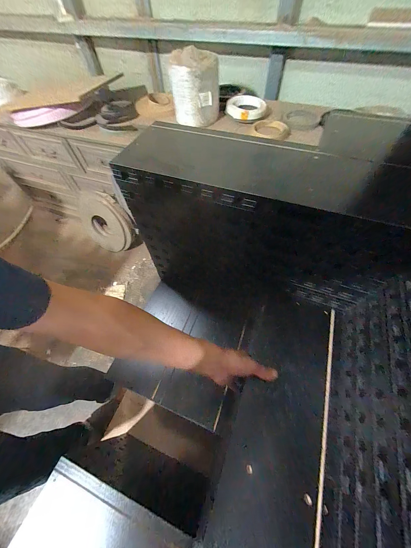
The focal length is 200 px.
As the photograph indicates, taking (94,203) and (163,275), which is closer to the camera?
(163,275)

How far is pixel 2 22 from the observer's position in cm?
126.0

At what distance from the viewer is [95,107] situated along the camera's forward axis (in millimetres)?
1008

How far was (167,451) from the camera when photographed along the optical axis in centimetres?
80.2

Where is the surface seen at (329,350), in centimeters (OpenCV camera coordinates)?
(27.0, 16.7, 43.7)

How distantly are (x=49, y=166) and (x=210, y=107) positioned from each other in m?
1.17

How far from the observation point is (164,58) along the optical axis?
115.8 centimetres

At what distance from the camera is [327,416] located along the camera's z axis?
373 millimetres

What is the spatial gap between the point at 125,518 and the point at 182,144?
32.87 inches

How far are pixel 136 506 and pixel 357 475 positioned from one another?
17.89 inches

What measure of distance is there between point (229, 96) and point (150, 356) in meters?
1.12

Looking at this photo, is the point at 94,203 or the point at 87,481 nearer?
the point at 87,481

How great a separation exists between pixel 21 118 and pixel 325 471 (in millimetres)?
1755

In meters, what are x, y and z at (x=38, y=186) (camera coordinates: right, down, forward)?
(-1.308, -0.685, 1.584)

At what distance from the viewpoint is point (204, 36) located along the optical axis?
887 mm

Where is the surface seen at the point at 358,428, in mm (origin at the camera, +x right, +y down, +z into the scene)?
(239, 241, 313)

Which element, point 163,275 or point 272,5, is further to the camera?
point 272,5

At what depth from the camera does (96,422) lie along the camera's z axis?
3.304 feet

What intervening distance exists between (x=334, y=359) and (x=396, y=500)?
222 millimetres

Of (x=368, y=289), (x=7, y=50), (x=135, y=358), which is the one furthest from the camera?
(x=7, y=50)

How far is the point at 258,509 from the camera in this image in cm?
41.7

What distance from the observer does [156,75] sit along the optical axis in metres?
1.23

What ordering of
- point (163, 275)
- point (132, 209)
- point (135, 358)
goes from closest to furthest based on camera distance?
1. point (135, 358)
2. point (132, 209)
3. point (163, 275)
